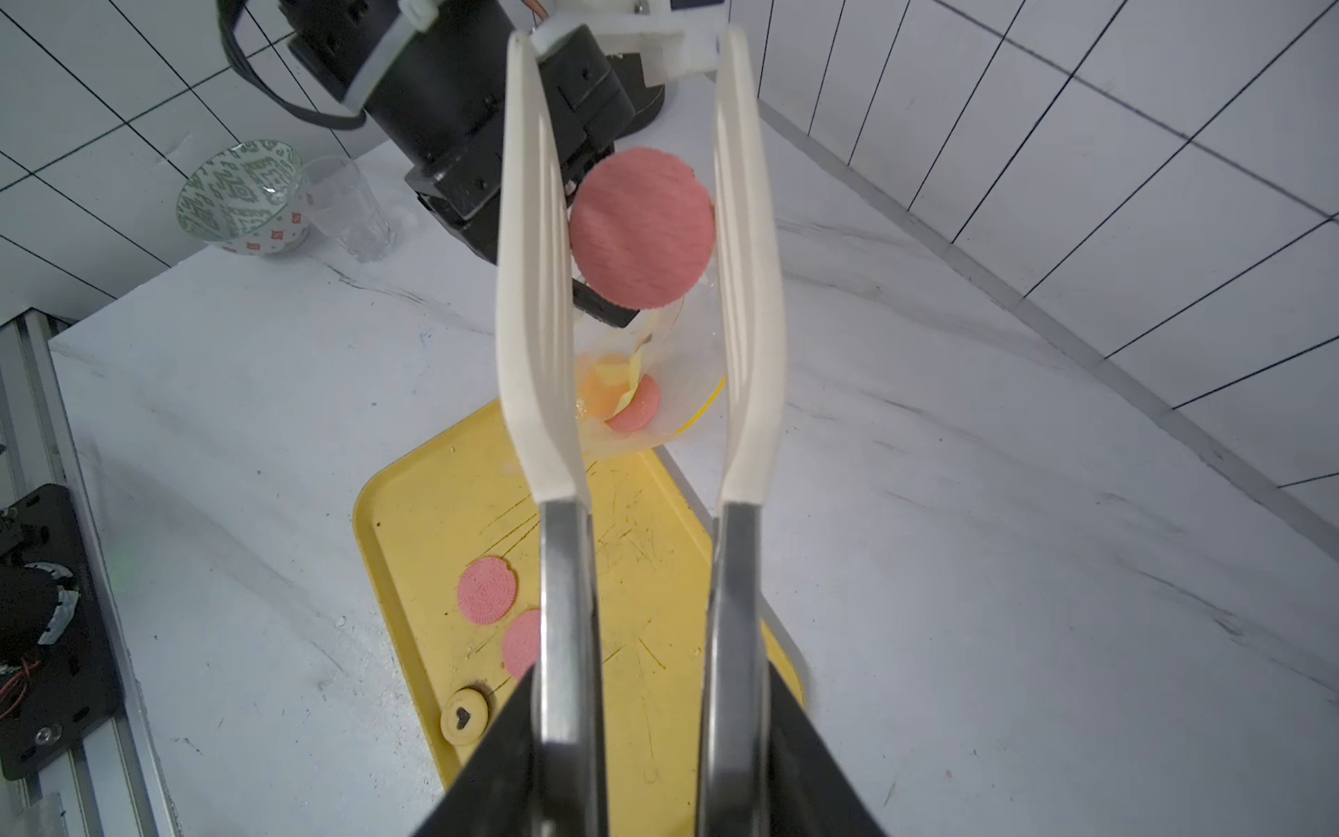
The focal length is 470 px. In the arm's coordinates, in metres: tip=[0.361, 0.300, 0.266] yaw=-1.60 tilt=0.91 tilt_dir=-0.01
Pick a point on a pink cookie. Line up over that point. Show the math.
Pink cookie: at (485, 591)
Going straight down, the gripper lands at: (660, 667)
Gap right in the image ≈ -0.126 m
Gap up in the image ≈ 0.044 m
Image right, in the arm's axes = (cos(yaw), sin(yaw)) = (cos(-1.60), sin(-1.60)) = (-0.029, -1.000)
Image up, in the arm's axes = (-sin(yaw), cos(yaw)) = (1.000, -0.029)
Move = gap right × image right + gap up × image up = -0.126 × (-0.029, -1.000) + 0.044 × (1.000, -0.029) = (0.048, 0.125) m
New position = tip + move = (0.361, 0.300) + (0.048, 0.125) = (0.409, 0.425) m
Distance to move = √(0.048² + 0.125²) = 0.134 m
Lined up already (within 0.02 m)? 0.134 ≥ 0.02, so no
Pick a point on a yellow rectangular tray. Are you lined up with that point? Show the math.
Yellow rectangular tray: at (443, 510)
Going straight down, the gripper lands at: (660, 667)
Gap right in the image ≈ -0.169 m
Gap up in the image ≈ 0.100 m
Image right, in the arm's axes = (cos(yaw), sin(yaw)) = (cos(-1.60), sin(-1.60)) = (-0.029, -1.000)
Image up, in the arm's axes = (-sin(yaw), cos(yaw)) = (1.000, -0.029)
Move = gap right × image right + gap up × image up = -0.169 × (-0.029, -1.000) + 0.100 × (1.000, -0.029) = (0.105, 0.166) m
New position = tip + move = (0.361, 0.300) + (0.105, 0.166) = (0.466, 0.466) m
Distance to move = √(0.105² + 0.166²) = 0.196 m
Lined up (within 0.02 m)? 0.196 ≥ 0.02, so no
